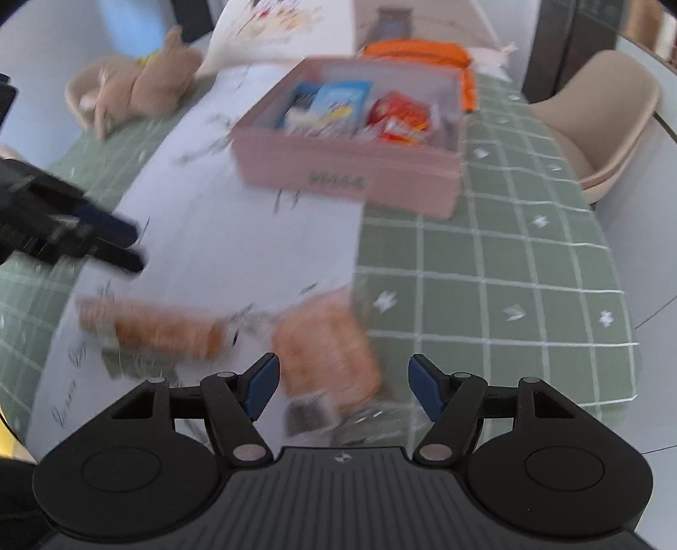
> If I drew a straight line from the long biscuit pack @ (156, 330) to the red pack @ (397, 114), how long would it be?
29.3 cm.
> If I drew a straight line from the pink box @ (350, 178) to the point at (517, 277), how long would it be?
15.3 cm.
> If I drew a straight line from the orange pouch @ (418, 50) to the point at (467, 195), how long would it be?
21.3 cm.
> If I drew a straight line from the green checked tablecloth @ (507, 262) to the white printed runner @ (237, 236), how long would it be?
22.3 cm.
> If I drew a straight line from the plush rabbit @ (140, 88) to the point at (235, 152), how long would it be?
33.0 cm.
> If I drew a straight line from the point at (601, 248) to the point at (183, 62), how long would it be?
59.6 cm.
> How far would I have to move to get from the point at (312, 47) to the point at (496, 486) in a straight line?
54.7 cm.
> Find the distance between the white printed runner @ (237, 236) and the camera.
25.6 cm.
